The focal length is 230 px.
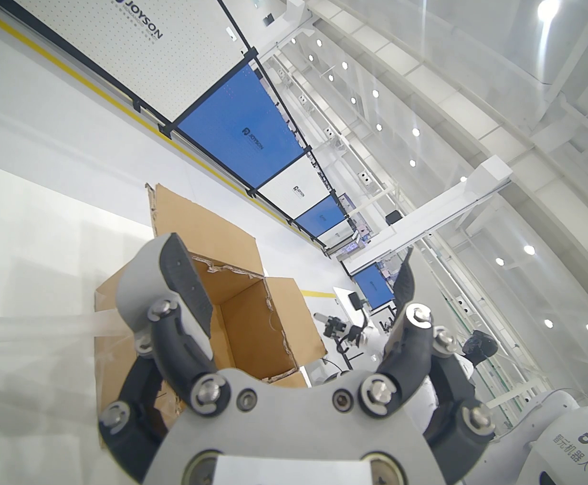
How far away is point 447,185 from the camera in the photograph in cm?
750.7

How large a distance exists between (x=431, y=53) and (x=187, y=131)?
26.013ft

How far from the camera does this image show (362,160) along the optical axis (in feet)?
27.99

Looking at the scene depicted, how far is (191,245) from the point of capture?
0.41 meters

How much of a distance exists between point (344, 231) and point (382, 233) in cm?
176.0

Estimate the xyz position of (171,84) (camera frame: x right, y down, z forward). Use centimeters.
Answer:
(-105.8, -135.8, 187.9)

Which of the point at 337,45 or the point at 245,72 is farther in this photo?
the point at 337,45

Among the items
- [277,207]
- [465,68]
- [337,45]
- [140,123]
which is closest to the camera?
[140,123]

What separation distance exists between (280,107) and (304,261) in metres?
2.38

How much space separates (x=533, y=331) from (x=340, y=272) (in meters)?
7.15

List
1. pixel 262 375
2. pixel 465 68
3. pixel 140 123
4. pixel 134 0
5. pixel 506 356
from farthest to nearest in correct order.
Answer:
pixel 506 356 > pixel 465 68 > pixel 140 123 > pixel 134 0 > pixel 262 375

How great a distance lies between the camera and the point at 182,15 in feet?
5.00

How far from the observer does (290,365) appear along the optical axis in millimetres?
496

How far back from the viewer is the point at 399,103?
747.3 cm

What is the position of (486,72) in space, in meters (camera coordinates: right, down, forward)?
(5.075, -4.487, 5.394)

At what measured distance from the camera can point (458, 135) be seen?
6.48 meters

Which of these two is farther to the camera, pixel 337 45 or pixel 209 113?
pixel 337 45

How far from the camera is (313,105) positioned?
27.097 ft

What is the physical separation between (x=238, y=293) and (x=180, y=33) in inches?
83.88

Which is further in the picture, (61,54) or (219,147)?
(219,147)

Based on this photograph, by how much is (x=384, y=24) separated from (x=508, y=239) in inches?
313.31

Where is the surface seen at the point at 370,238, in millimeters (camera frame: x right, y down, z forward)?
(2485, -131, 7352)

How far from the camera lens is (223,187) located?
8.933 ft
